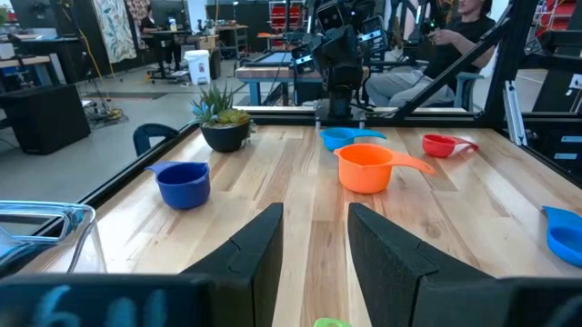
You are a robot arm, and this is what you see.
If the camera panned right, would the blue cup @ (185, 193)'s distance from the centre of the view grow?
[A] yes
[B] no
A

In a mirror-image copy of this picture, where would the blue cup be relative to the handle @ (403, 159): left or right?
[A] left
[B] right
B

If every pixel's y were replaced by height minus y, which side would the handle land on, right or left?
[A] left
[B] right
B

